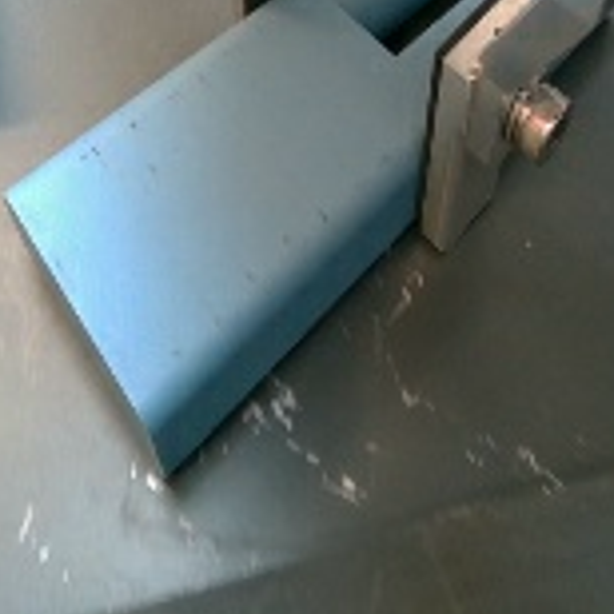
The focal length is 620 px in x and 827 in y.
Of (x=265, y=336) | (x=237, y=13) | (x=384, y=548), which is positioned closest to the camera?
(x=384, y=548)

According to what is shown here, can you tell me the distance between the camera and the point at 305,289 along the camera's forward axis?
4.73 inches

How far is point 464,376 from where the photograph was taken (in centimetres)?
12.2

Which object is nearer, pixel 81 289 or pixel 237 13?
pixel 81 289

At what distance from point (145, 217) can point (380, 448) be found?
0.182 ft

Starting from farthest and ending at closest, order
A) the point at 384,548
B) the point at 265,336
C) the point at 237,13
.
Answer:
the point at 237,13 → the point at 265,336 → the point at 384,548

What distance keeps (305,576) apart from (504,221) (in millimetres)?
75

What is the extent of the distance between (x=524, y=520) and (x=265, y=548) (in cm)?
4.3

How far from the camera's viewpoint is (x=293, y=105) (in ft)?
0.431

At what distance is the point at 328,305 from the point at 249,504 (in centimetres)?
3.3

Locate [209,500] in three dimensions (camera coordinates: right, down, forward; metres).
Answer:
(-0.017, 0.025, 0.113)

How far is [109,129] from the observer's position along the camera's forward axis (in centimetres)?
12.9

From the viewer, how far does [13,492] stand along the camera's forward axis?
0.114 m

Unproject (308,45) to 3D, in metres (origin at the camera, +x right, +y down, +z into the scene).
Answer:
(0.000, -0.045, 0.139)

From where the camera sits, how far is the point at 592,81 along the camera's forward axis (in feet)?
0.511

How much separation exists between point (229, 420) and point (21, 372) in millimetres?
41

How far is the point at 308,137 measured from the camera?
128 millimetres

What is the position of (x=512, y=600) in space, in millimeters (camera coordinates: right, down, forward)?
(28, 30, 86)

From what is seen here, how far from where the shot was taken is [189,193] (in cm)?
12.2

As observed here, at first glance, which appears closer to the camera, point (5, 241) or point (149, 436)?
point (149, 436)

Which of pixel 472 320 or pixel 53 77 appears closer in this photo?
pixel 472 320

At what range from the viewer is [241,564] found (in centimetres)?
10.9
